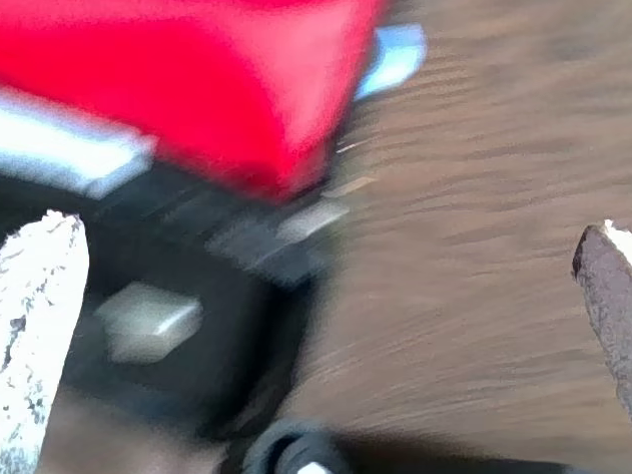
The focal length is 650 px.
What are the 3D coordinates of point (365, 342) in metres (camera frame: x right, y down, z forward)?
(0.037, 0.081, 0.498)

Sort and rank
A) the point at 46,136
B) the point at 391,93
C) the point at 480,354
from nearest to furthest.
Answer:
1. the point at 46,136
2. the point at 391,93
3. the point at 480,354

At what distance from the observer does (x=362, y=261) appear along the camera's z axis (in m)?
0.445

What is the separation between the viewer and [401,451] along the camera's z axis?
606 millimetres

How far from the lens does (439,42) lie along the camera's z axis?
0.342 metres

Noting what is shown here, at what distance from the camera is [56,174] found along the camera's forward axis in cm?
23.9

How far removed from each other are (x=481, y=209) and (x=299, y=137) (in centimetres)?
18.8

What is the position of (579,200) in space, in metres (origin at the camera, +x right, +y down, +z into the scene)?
(0.157, -0.021, 0.398)

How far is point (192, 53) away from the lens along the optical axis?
0.249 m

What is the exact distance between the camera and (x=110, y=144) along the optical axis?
0.246 meters

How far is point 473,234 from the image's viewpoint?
42.3 cm

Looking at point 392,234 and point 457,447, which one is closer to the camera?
point 392,234

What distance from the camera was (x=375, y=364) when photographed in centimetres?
51.6

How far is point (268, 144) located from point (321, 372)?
0.310 m

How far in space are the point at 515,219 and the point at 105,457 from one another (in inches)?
19.86

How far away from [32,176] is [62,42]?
2.07 inches

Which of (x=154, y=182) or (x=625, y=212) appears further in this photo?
(x=625, y=212)

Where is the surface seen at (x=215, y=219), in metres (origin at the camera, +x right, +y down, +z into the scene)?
(-0.038, -0.006, 0.244)

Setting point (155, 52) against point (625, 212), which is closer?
point (155, 52)

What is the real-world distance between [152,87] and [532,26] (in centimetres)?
19.5

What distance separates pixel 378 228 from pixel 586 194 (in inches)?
4.93

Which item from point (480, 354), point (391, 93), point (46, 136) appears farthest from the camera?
point (480, 354)

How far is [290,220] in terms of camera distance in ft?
0.824
